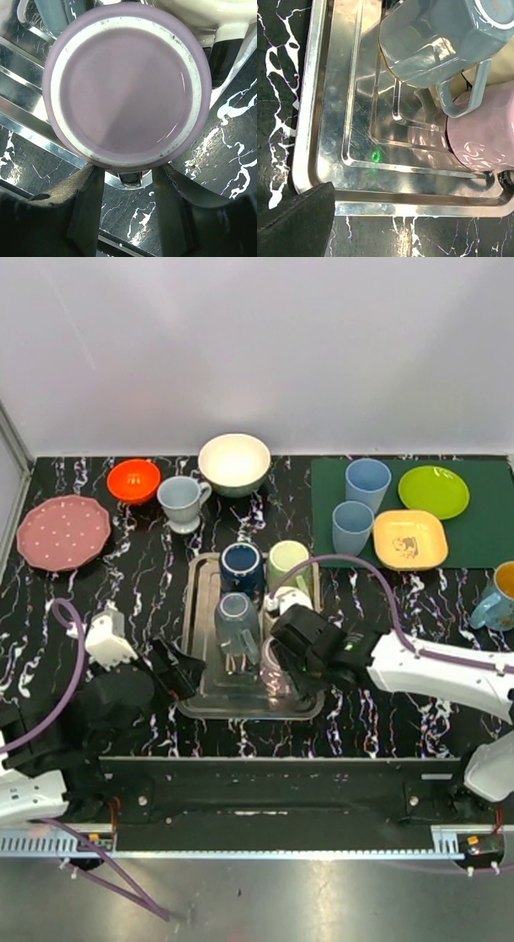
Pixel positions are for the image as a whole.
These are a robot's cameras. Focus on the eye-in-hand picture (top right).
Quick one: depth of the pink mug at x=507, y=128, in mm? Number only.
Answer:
269
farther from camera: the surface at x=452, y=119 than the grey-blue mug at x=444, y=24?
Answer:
Yes.
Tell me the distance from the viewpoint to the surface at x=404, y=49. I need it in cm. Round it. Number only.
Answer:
29
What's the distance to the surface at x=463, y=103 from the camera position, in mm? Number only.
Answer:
308
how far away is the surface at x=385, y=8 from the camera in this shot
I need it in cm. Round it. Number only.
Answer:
32
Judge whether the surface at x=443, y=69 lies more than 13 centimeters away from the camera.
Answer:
Yes.
